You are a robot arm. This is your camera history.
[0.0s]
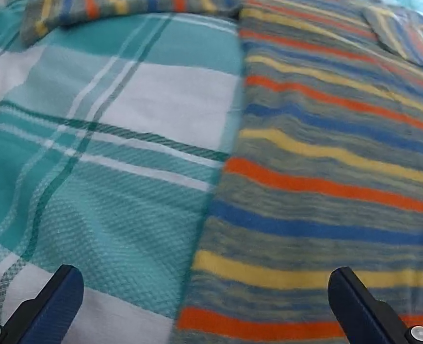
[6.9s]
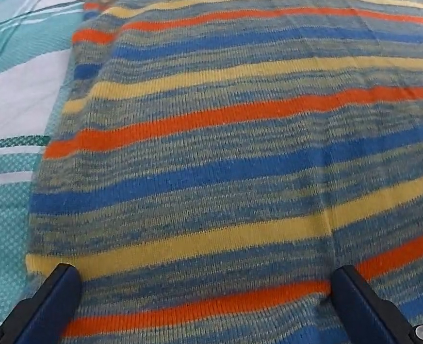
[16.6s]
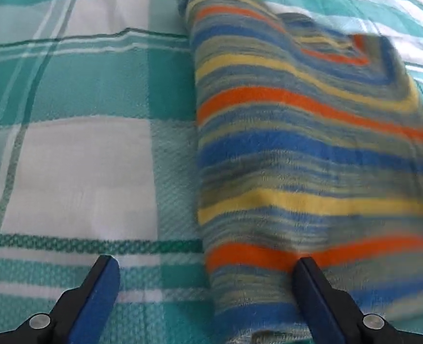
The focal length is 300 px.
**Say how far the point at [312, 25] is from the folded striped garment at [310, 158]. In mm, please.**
Roughly 177 millimeters.

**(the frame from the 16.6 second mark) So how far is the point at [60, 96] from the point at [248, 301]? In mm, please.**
Roughly 157 millimeters.

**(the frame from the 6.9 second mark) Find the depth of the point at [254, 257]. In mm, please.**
Roughly 94 millimeters.

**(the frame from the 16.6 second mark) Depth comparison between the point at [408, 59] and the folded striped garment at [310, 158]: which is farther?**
The point at [408, 59].

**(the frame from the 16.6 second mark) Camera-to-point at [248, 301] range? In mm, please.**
Roughly 100 millimeters.

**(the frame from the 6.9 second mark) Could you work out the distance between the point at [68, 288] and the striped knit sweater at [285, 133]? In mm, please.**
Roughly 98 millimeters.

